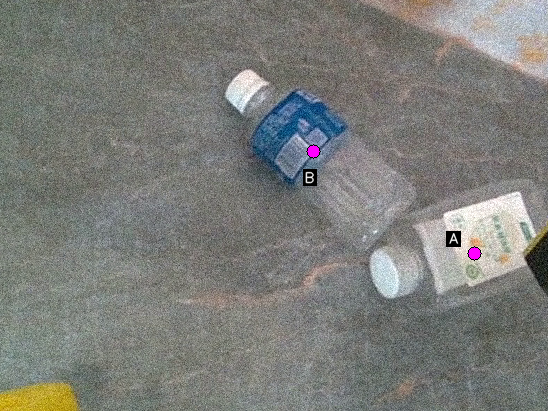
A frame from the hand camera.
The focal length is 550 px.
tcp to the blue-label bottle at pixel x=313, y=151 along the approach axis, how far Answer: Roughly 293 mm.
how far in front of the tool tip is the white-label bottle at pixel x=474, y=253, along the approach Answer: Around 300 mm to go.
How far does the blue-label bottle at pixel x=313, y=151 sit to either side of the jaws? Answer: Approximately 23 mm left.
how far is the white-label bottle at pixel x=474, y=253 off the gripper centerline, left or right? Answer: I'd say 101 mm right.
